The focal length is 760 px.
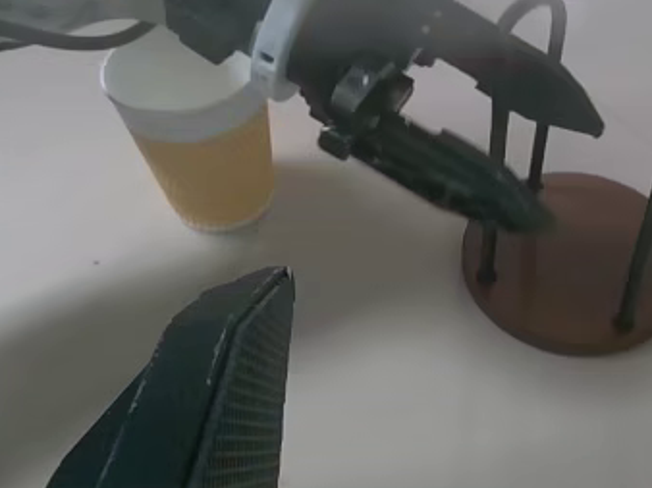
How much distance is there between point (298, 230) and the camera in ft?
1.239

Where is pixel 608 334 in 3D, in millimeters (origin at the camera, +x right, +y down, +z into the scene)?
(120, 39, 315)

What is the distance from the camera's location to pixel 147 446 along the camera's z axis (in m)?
0.067

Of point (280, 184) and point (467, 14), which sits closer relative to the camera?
point (467, 14)

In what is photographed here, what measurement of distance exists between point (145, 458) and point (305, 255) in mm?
301

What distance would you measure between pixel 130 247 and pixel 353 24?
0.183 metres

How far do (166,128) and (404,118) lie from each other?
0.373 feet

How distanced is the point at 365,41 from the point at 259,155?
11.4cm

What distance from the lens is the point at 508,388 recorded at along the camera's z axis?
1.017ft

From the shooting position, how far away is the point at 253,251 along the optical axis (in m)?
0.373

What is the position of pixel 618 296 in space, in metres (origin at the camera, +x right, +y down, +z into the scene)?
(0.130, 0.023, 0.327)

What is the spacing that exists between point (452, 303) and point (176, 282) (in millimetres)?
129

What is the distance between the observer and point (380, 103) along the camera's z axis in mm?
263

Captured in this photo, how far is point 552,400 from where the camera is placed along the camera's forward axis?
0.304m

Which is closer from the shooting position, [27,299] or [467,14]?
[467,14]

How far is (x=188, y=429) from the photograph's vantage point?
0.068 m

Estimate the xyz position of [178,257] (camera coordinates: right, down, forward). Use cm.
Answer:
(-7.0, 0.7, 37.7)

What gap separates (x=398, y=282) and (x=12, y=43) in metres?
0.185

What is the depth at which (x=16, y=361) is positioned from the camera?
353mm

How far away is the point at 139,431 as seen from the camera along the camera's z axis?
2.71 inches
